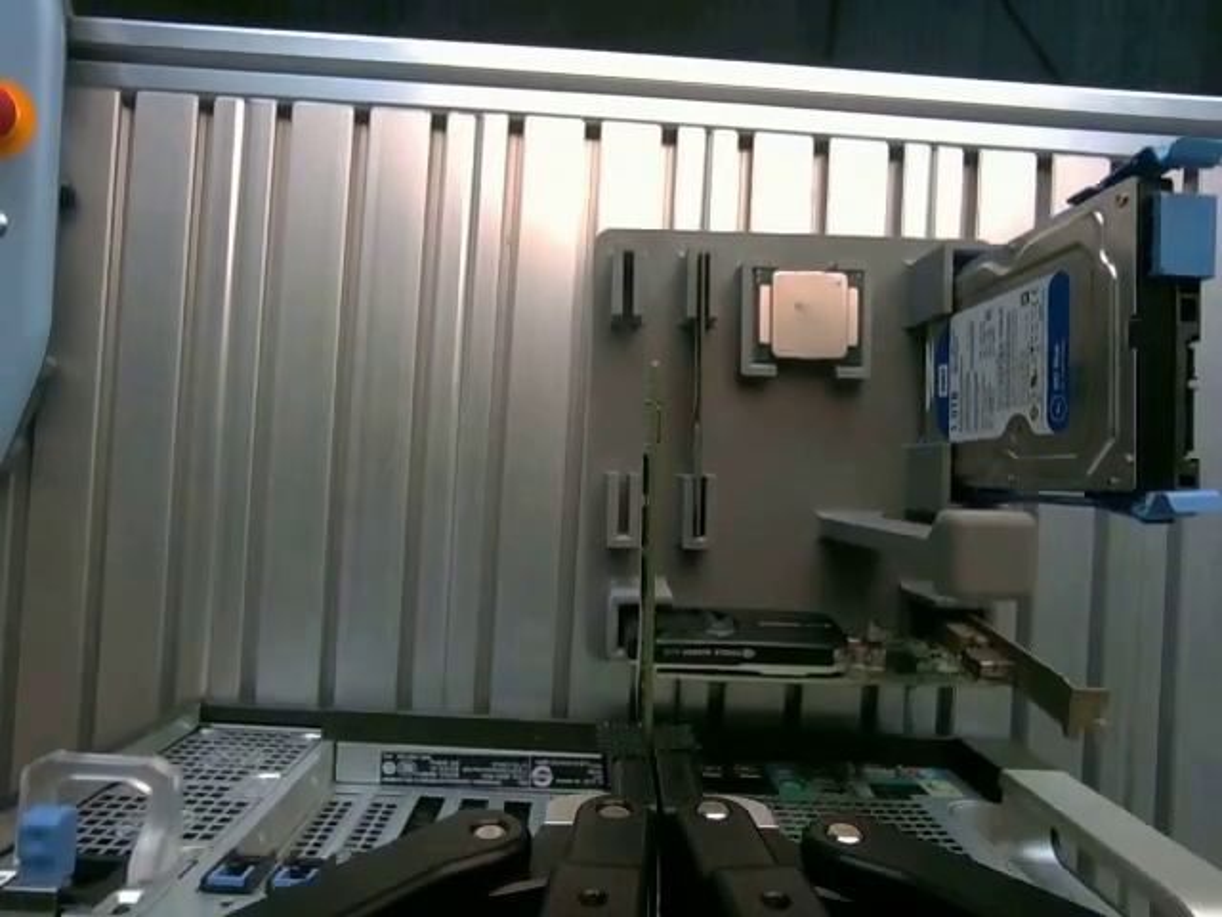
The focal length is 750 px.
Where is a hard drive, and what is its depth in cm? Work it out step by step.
Pixel: (1058, 358)
Opposite edges: (1063, 214), (1063, 491)
Span in pixels = 491 - 214 = 277 px
True span ≈ 10.0 cm
Distance from the camera = focal length * true span / span in pixels = 750 * 10.0 / 277 = 27.1 cm
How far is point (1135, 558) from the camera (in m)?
0.393
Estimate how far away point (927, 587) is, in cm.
36.8
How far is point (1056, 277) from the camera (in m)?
0.271
